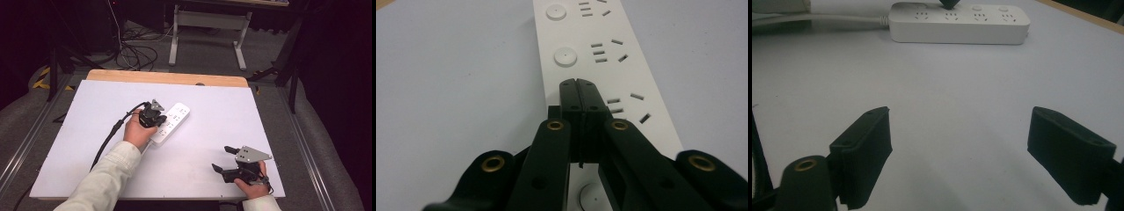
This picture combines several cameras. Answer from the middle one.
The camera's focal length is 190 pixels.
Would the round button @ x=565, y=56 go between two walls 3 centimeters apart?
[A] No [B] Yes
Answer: [B] Yes
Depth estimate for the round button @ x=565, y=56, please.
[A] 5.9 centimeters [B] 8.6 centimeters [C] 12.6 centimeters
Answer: [C] 12.6 centimeters
